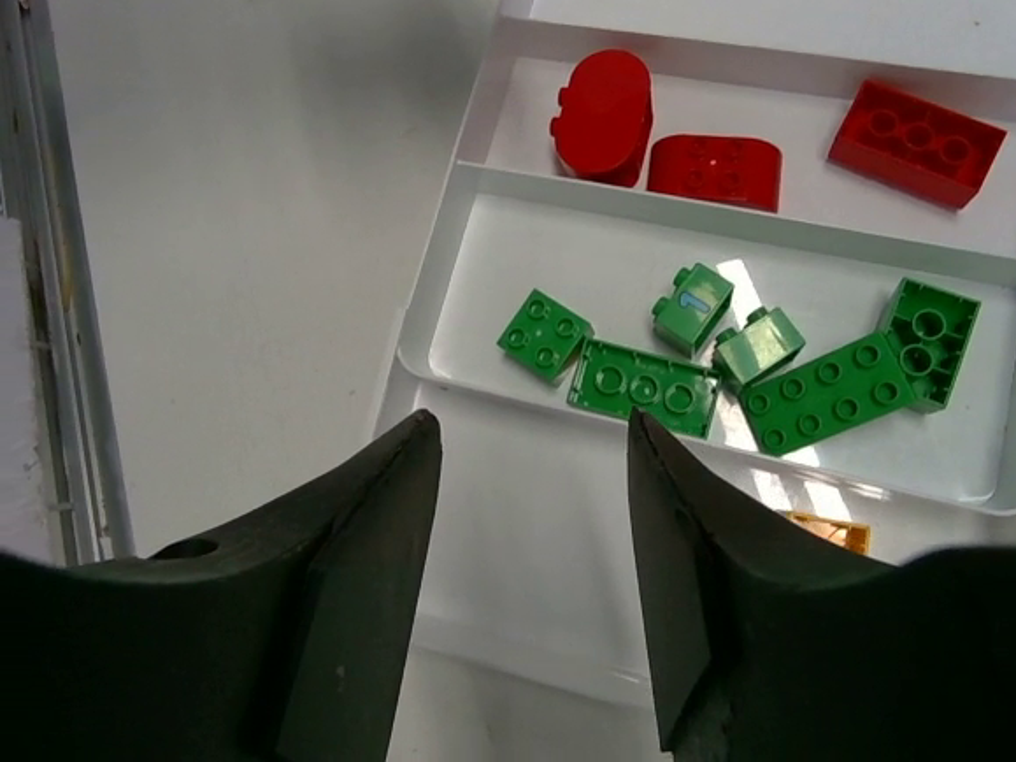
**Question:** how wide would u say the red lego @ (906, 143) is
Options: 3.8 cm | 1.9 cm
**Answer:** 3.8 cm

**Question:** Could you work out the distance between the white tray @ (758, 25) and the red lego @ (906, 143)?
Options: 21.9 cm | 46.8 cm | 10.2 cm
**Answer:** 10.2 cm

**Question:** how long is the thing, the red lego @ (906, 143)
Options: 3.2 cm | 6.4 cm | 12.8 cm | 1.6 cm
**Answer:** 6.4 cm

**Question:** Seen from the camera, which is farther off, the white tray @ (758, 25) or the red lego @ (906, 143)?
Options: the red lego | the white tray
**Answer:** the white tray

